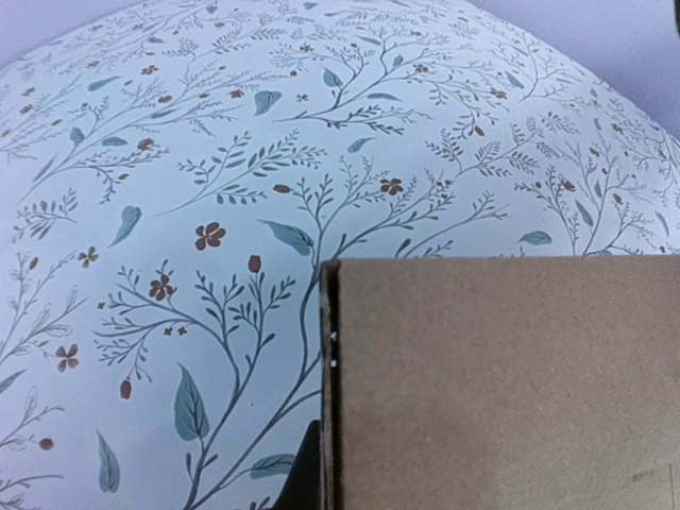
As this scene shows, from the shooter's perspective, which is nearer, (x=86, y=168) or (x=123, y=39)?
(x=86, y=168)

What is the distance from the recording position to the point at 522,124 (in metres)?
0.266

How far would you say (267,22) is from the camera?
1.081 feet

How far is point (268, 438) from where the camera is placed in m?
0.126

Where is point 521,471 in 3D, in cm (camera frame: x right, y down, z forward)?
(2.9, 3.5, 4.5)

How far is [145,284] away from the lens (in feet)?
0.512

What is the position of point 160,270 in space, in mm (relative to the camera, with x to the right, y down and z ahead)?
(-85, 10, 161)

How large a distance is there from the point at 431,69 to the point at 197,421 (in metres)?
0.324

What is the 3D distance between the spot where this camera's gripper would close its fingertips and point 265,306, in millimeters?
77

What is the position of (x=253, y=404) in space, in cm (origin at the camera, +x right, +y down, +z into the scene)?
(-3.3, 6.2, 13.3)

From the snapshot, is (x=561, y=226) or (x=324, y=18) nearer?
(x=561, y=226)

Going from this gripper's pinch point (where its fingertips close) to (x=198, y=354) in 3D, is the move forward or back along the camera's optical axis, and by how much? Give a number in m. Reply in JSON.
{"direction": "forward", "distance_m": 0.049}

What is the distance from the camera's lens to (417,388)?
0.054m

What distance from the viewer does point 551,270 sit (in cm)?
6.7

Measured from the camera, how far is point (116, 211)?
0.582ft

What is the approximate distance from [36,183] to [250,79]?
0.583 ft

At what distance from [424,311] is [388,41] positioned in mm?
344

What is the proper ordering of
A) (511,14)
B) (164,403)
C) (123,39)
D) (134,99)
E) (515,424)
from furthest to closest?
(511,14) → (123,39) → (134,99) → (164,403) → (515,424)

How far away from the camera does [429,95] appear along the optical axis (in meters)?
0.270

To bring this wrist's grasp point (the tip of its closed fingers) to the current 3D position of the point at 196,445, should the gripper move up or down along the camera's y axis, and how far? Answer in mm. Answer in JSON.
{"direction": "down", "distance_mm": 24}

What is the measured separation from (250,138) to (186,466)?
0.185 m

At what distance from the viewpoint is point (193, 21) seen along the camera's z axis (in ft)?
1.070

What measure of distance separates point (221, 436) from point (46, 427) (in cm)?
8.4

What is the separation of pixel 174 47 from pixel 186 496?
0.355 m

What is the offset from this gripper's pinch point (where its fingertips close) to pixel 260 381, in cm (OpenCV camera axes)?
(-3.1, 0.1, 4.6)

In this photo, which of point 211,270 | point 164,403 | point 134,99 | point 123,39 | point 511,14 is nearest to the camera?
point 164,403

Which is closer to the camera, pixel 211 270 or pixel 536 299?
pixel 536 299
